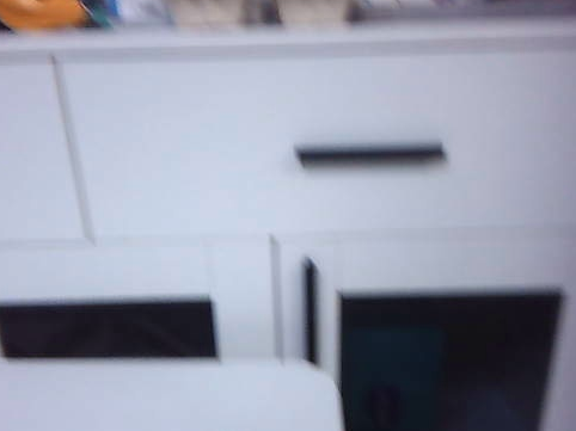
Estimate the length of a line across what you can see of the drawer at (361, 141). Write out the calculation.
True span ~ 17.8 cm
Edge pixels: (360, 54), (364, 229)
Span in the image = sqrt((364 - 360)**2 + (229 - 54)**2) = 175 px
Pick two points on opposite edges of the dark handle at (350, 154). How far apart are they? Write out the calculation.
True span ~ 14.7 cm
Edge pixels: (298, 157), (445, 151)
Span in the image = sqrt((445 - 298)**2 + (157 - 151)**2) = 147 px
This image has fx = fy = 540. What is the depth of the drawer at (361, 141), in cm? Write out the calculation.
Depth = focal length * true span / span in the image = 540 * 17.8 / 175 = 54.9 cm
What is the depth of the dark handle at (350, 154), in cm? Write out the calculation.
Depth = focal length * true span / span in the image = 540 * 14.7 / 147 = 54.0 cm
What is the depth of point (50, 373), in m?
0.570
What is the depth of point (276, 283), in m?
0.609
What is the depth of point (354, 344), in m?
0.658
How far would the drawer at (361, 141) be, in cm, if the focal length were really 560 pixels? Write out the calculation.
Depth = focal length * true span / span in the image = 560 * 17.8 / 175 = 57.0 cm
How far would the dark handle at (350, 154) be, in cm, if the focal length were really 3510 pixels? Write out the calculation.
Depth = focal length * true span / span in the image = 3510 * 14.7 / 147 = 351.0 cm
